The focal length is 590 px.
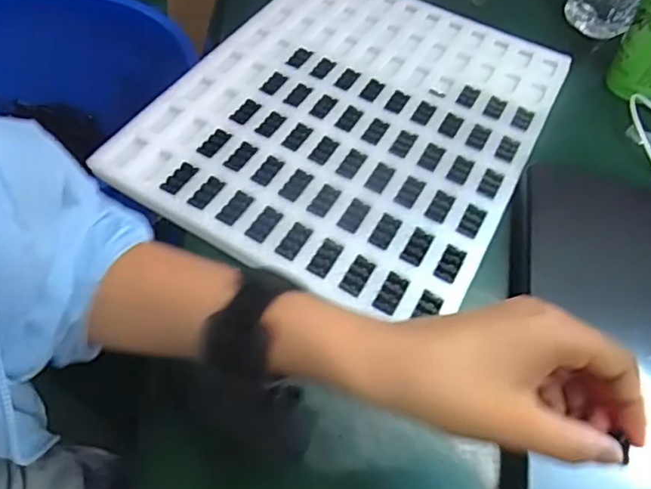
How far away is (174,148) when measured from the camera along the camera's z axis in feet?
1.526

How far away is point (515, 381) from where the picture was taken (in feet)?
0.867

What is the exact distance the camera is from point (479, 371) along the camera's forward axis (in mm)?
267

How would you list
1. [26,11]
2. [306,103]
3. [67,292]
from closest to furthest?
[67,292]
[306,103]
[26,11]

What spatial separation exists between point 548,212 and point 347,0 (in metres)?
0.313

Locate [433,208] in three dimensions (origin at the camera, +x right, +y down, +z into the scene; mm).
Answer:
(83, -29, 464)

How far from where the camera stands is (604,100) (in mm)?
577

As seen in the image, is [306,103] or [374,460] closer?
[374,460]

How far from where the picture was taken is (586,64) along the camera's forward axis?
61.4 centimetres

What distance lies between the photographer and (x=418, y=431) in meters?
0.374

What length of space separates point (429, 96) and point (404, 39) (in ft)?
0.286

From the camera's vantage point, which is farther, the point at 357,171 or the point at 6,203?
the point at 357,171

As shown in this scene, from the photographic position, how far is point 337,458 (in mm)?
361

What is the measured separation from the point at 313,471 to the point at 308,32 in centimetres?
41.0

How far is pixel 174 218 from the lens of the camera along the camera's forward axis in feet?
1.428

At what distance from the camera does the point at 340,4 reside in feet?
1.994

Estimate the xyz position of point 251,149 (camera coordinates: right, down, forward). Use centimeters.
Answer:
(-6.1, -7.9, 47.7)

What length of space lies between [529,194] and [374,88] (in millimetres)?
164

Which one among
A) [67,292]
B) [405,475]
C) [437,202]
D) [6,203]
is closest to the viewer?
[6,203]

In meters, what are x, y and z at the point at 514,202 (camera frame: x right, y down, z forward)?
(0.150, -0.035, 0.480)

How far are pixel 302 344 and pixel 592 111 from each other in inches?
16.63

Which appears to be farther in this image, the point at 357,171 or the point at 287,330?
the point at 357,171

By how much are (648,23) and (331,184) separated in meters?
0.332
